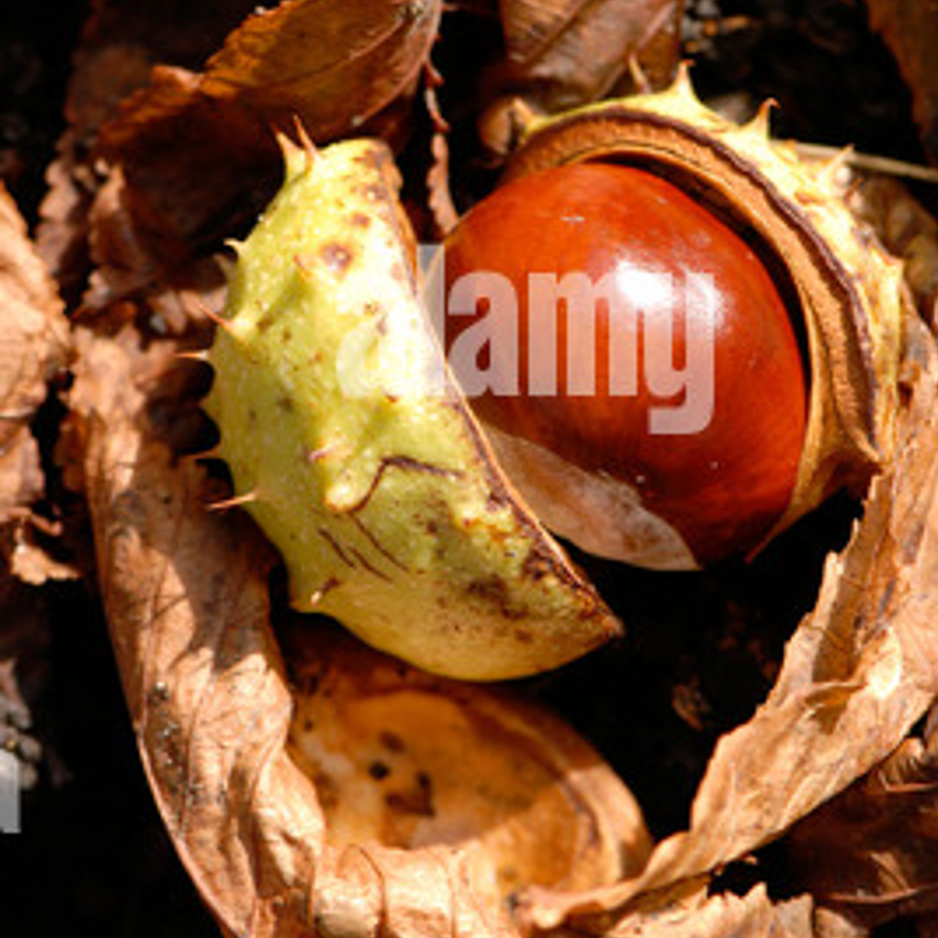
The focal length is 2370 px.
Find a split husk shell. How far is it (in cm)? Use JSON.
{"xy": [418, 439], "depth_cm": 18.6}
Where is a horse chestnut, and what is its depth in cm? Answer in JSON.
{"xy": [628, 362], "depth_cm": 18.9}
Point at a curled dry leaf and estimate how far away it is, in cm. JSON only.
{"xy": [358, 813], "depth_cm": 20.8}
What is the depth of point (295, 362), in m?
0.187
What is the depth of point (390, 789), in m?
0.210
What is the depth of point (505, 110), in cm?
21.8
